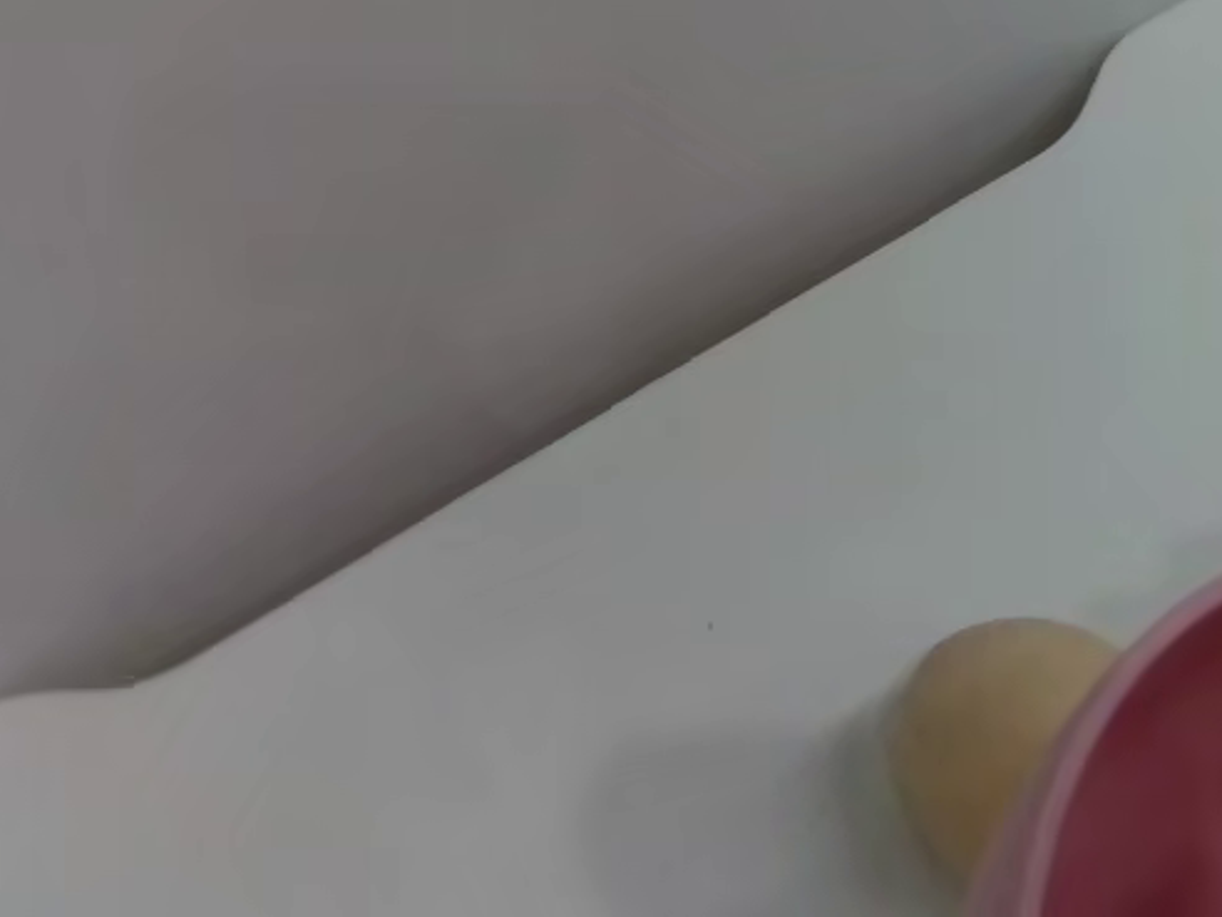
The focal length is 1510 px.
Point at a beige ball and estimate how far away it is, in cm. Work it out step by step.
Position in the image: (984, 731)
Edges: (911, 820), (1043, 618)
Apparent size = √((1043 - 911)² + (820 - 618)²) = 241 px
Real size ≈ 5.2 cm
Distance = focal length · real size / apparent size = 1510 · 5.2 / 241 = 32.6 cm
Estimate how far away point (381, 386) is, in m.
0.423
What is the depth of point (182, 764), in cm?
39.3
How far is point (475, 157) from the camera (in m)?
0.385
